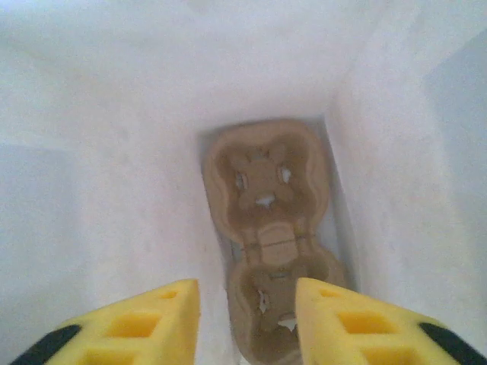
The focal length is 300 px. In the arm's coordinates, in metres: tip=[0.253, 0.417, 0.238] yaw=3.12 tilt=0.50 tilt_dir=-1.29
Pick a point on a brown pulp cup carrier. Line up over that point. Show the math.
Brown pulp cup carrier: at (266, 228)
Going straight down, the gripper lands at: (278, 221)
Gap right in the picture ≈ -0.011 m
Gap up in the picture ≈ -0.006 m
Picture right, in the arm's axes = (cos(yaw), sin(yaw)) = (cos(3.12), sin(3.12)) = (-1.000, 0.022)
Picture up, in the arm's axes = (-sin(yaw), cos(yaw)) = (-0.022, -1.000)
Move = gap right · picture right + gap up · picture up = -0.011 · (-1.000, 0.022) + (-0.006) · (-0.022, -1.000) = (0.011, 0.006) m
Goal = tip + move = (0.253, 0.417) + (0.011, 0.006) = (0.264, 0.423) m
Distance to move = √(0.011² + 0.006²) = 0.013 m
Lined up before moving (within 0.02 m)? 0.013 < 0.02, so yes
